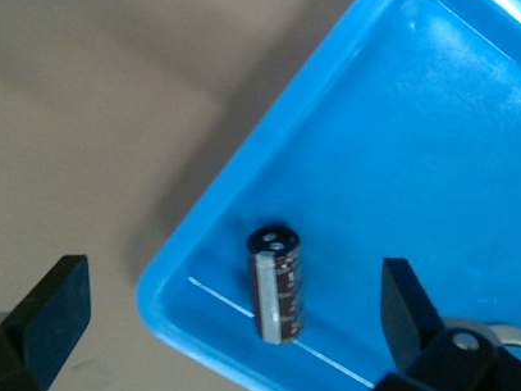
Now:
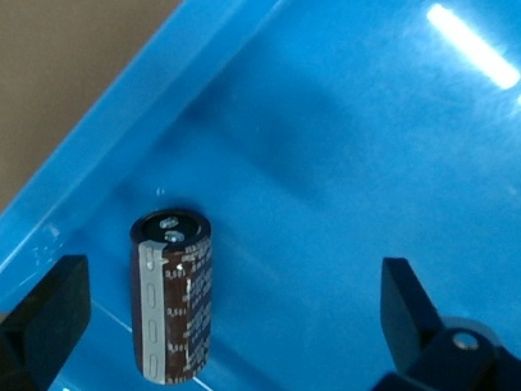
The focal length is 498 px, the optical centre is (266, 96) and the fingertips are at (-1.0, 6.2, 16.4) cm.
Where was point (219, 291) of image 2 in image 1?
[308, 278]
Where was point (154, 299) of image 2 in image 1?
[268, 288]
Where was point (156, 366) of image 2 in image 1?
[273, 332]
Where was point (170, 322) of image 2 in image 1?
[281, 302]
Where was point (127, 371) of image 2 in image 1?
[251, 338]
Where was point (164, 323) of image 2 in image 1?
[277, 303]
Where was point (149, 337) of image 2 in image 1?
[266, 314]
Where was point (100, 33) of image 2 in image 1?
[210, 119]
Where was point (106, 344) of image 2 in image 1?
[232, 323]
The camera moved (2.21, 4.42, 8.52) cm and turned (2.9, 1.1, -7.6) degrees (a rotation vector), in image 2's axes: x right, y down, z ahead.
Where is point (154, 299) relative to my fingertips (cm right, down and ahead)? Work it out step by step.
In image 1: (268, 288)
Lens distortion: small
Without the rotation = (268, 288) rotated by (-2.9, -1.1, 7.6) degrees = (231, 316)
Shift in x = 231 - 154 = 77 px
Pixels from centre = 231 - 266 = -35 px
Depth = (focal length · move right - pixels from centre · move ahead) / shift = (498 · 2.21 - (-35) · 8.52) / 77 = (1100.58 - (-298.2)) / 77 = 1398.78 / 77 = 18.2 cm
Right of the camera = (x - centre x) · depth / focal length = (154 - 266) · 18.2 / 498 = -4.1 cm
Down from the camera = (y - centre y) · depth / focal length = (299 - 96) · 18.2 / 498 = 7.4 cm
Offset = (right, down, depth) - fingertips = (-4.1, 7.4, 18.2) - (-1.0, 6.2, 16.4) = (-3.1, 1.2, 1.8) cm
Between the fingers? no
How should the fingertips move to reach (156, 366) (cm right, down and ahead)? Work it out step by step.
In image 1: (273, 332)
Lens distortion: small
Without the rotation = (273, 332) rotated by (-2.9, -1.1, 7.6) degrees = (230, 362)
Shift in x = 230 - 156 = 74 px
Pixels from centre = 230 - 266 = -36 px
Depth = (focal length · move right - pixels from centre · move ahead) / shift = (498 · 2.21 - (-36) · 8.52) / 74 = (1100.58 - (-306.72)) / 74 = 1407.3 / 74 = 19.0 cm
Right of the camera = (x - centre x) · depth / focal length = (156 - 266) · 19.0 / 498 = -4.2 cm
Down from the camera = (y - centre y) · depth / focal length = (366 - 96) · 19.0 / 498 = 10.3 cm
Offset = (right, down, depth) - fingertips = (-4.2, 10.3, 19.0) - (-1.0, 6.2, 16.4) = (-3.2, 4.1, 2.6) cm
Between the fingers? no
